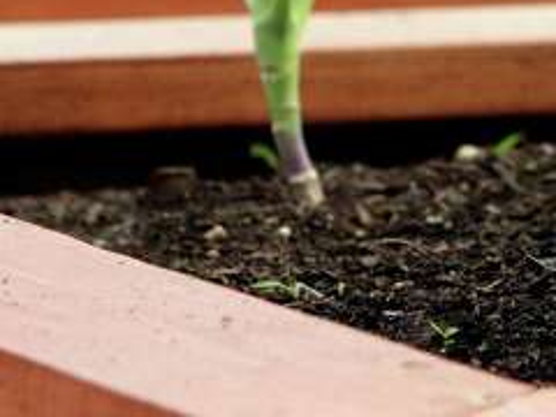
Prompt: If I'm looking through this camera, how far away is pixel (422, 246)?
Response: 157 centimeters.

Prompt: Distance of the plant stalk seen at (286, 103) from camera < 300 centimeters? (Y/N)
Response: Y.

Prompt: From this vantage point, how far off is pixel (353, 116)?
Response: 175 centimeters.

